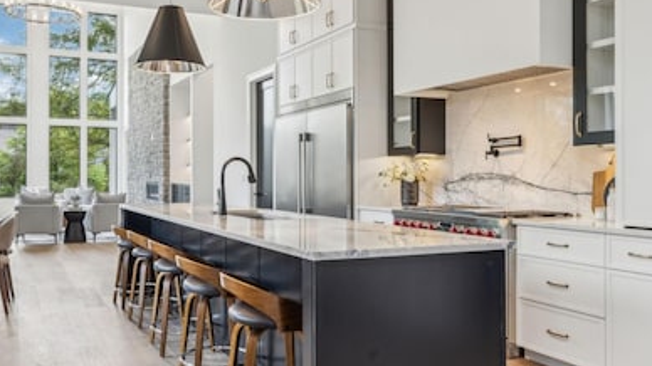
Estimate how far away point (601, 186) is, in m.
3.592
